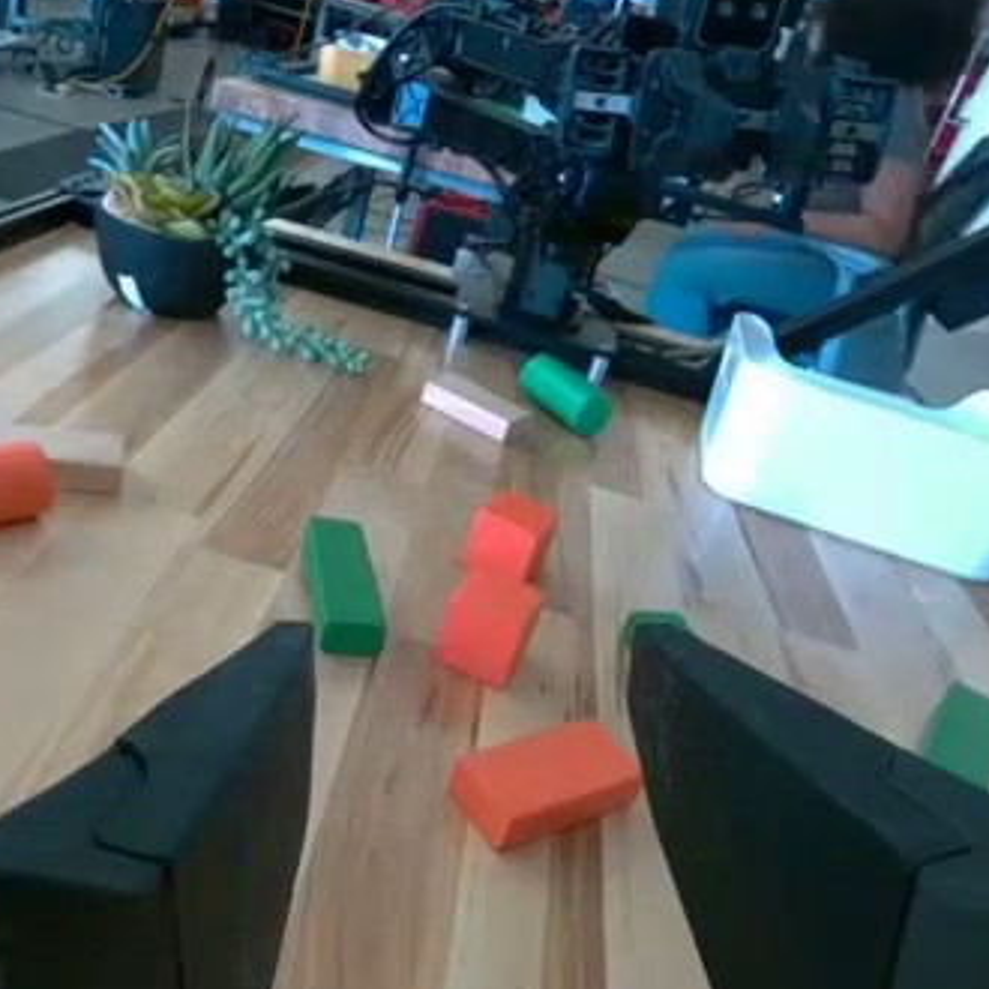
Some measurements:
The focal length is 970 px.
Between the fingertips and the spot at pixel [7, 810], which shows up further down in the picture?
In the picture, the spot at pixel [7, 810] appears further down.
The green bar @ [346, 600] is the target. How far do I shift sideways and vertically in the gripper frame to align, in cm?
Move the gripper 3.2 centimeters to the left and 10.7 centimeters down.
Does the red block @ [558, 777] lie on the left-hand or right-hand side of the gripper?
From what I can see, right.
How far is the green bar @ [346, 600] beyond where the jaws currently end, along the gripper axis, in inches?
Still 9.5 inches.
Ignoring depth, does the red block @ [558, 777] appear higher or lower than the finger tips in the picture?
In the picture, the red block @ [558, 777] appears lower than the finger tips.
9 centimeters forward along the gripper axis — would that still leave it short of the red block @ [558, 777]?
yep
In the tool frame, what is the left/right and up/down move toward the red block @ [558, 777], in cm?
The sideways and vertical offset from the gripper's axis to the red block @ [558, 777] is 4.0 centimeters to the right and 13.5 centimeters down.
